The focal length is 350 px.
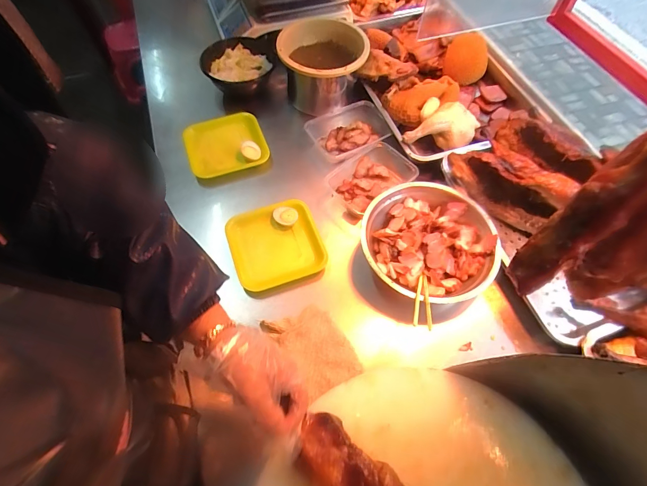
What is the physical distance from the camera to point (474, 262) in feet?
1.96

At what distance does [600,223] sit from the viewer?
0.618ft

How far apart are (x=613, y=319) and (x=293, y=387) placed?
50.5 centimetres

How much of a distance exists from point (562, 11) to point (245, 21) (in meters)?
0.71

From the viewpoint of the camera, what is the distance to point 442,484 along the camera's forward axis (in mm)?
424

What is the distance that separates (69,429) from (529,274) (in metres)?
0.27

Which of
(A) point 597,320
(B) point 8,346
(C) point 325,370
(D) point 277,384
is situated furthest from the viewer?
(A) point 597,320

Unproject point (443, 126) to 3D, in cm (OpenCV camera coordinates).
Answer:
(24.4, -23.7, 71.3)

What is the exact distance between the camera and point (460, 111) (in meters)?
0.73

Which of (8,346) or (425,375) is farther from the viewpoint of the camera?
(425,375)

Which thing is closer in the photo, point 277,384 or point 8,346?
point 8,346

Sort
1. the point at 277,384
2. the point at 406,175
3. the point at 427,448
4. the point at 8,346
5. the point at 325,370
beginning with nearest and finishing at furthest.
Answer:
1. the point at 8,346
2. the point at 277,384
3. the point at 427,448
4. the point at 325,370
5. the point at 406,175

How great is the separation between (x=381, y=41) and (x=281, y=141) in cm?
44.0

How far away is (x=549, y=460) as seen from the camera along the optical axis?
437 mm

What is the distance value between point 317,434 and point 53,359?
0.30 m

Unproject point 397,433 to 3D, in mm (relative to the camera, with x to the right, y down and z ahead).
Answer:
(95, 243, 450)

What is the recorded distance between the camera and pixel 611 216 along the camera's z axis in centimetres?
18.4

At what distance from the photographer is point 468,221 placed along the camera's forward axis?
2.135 ft

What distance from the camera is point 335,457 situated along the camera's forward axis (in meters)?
0.38

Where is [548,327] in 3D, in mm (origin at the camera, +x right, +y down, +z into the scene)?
(343, 129, 536)

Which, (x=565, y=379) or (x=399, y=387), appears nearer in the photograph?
(x=565, y=379)

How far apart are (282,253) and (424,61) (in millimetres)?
679

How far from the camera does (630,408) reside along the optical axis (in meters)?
0.34
